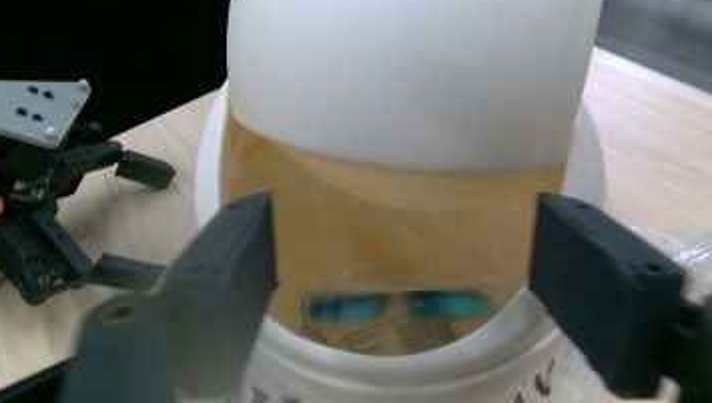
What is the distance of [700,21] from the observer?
163.4 cm

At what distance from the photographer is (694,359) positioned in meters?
0.062

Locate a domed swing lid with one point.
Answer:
(404, 53)

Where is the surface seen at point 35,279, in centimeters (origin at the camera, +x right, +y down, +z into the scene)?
(-17.6, 4.3, 24.3)

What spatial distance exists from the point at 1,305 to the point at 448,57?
36.3cm

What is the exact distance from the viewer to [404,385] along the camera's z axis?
104 mm

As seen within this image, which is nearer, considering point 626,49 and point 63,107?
point 63,107

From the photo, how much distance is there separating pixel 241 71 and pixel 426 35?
0.041m

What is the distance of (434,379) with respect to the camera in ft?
0.354

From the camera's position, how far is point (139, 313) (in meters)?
0.063

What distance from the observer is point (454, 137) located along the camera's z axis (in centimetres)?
8.3

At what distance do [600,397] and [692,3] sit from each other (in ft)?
6.995

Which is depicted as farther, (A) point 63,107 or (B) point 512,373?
(A) point 63,107

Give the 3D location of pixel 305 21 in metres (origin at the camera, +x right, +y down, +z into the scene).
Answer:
(-0.009, -0.034, 0.082)

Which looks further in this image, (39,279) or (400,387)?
(39,279)

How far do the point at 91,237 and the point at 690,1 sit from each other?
2.242 metres

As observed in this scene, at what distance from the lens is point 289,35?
0.084 metres

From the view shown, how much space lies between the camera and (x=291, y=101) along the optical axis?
0.088m
